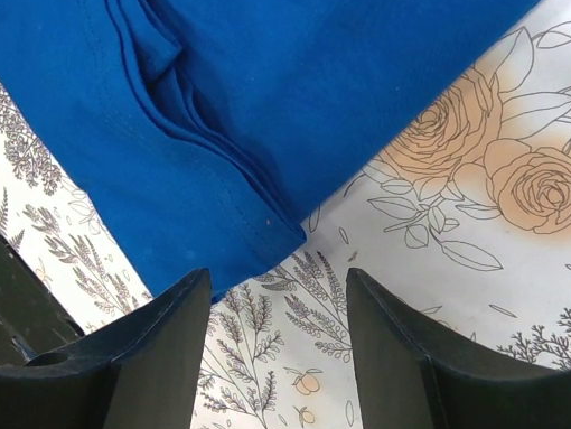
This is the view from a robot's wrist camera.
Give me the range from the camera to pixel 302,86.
roughly 0.153 m

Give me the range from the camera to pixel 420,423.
roughly 0.069 m

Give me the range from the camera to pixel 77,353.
roughly 0.076 m

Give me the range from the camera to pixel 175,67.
roughly 0.167 m

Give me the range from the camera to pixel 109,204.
roughly 0.200 m

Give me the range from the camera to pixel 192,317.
roughly 0.116 m

